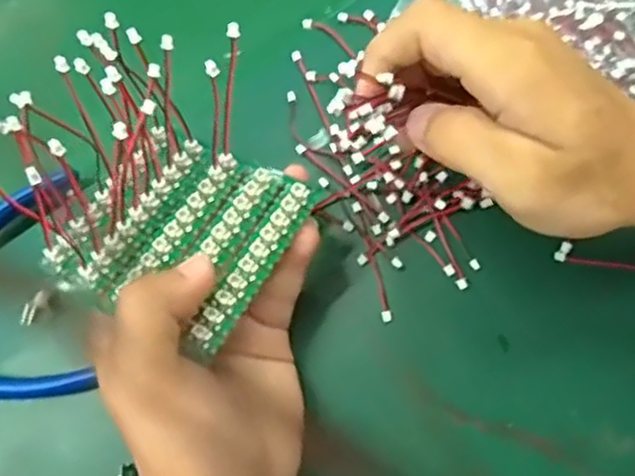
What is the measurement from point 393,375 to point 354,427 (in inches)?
1.11

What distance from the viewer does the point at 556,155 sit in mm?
216

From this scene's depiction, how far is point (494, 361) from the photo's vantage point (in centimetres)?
29.8

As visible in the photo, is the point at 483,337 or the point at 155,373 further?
the point at 483,337

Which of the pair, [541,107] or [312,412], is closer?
[541,107]

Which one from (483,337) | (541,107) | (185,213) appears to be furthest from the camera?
(483,337)

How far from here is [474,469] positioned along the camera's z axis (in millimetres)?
292

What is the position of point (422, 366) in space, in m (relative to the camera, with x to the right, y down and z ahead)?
(0.048, 0.058, 0.302)

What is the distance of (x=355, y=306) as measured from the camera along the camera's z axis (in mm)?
309

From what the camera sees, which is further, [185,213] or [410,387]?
[410,387]

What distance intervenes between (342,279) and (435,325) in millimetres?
48

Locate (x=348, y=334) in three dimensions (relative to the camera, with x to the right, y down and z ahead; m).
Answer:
(0.015, 0.044, 0.308)

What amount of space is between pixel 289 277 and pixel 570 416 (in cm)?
13.7

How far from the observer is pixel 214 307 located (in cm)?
24.8

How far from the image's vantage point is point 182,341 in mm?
245

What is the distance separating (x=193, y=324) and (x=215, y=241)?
3.5 centimetres

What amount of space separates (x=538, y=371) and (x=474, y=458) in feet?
0.156

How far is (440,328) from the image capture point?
0.303 metres

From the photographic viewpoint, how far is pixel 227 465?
24.2cm

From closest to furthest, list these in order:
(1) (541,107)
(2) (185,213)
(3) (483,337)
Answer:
(1) (541,107), (2) (185,213), (3) (483,337)

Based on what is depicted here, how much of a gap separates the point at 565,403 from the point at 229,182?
6.87 inches

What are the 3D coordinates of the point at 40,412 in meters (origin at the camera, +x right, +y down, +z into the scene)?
(-0.120, 0.076, 0.310)

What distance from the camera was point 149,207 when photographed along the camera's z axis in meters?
0.279
